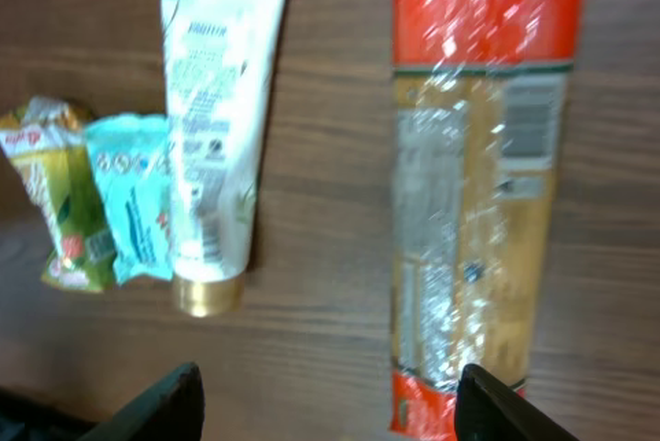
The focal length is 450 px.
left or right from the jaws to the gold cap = left
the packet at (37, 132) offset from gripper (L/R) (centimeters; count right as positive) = -19.5
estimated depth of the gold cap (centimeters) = 28.7
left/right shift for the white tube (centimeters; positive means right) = -6.0
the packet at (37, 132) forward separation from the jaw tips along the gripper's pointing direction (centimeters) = 22.0
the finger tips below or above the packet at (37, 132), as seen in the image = below
